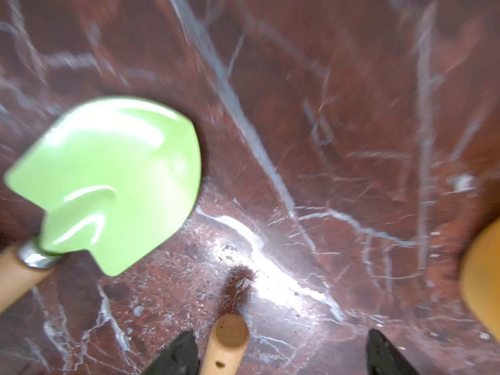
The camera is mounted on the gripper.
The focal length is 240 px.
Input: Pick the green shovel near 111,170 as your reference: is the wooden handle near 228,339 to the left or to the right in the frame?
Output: right
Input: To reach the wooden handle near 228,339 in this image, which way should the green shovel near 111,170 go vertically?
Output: down
